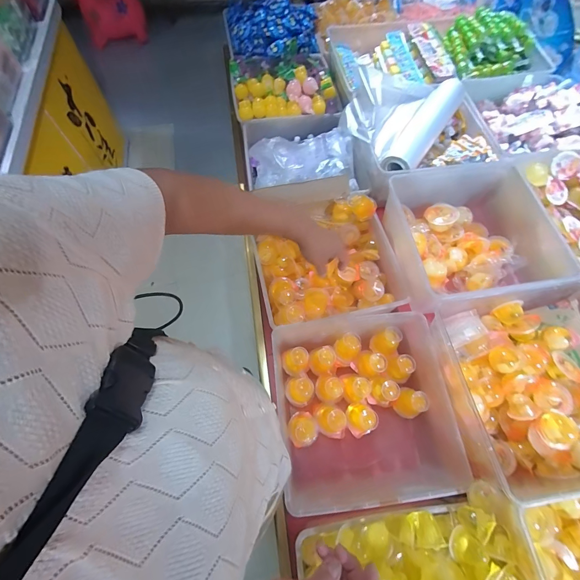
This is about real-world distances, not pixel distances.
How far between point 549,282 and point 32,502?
0.736 meters

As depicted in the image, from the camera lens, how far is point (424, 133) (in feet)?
2.370

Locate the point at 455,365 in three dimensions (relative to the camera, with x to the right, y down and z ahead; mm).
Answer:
(290, 133, 540)

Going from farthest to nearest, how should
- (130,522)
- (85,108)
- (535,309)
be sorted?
1. (85,108)
2. (535,309)
3. (130,522)

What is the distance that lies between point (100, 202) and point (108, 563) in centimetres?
25.8

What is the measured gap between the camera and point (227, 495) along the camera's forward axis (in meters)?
0.255

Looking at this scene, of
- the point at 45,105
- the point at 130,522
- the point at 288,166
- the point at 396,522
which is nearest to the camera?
the point at 130,522

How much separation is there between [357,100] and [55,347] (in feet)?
2.808

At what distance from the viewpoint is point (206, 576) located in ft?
0.734

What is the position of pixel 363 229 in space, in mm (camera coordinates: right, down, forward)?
(177, -147, 748)

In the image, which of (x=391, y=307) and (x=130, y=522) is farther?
(x=391, y=307)

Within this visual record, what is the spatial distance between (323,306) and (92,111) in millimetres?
1528

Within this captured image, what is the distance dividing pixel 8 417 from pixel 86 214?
15.1 centimetres

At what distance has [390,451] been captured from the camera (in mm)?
639

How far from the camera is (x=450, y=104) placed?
0.753 meters

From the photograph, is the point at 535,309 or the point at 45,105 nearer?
the point at 535,309

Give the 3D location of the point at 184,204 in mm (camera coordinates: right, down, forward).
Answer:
(-135, -110, 396)

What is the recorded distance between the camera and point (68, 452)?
0.185 meters

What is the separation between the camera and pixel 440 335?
0.572 m

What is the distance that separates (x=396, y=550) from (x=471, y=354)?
33.2 centimetres

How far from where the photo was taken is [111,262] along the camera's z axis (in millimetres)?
257

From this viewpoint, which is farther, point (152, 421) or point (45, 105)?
point (45, 105)

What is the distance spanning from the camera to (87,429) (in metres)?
0.196
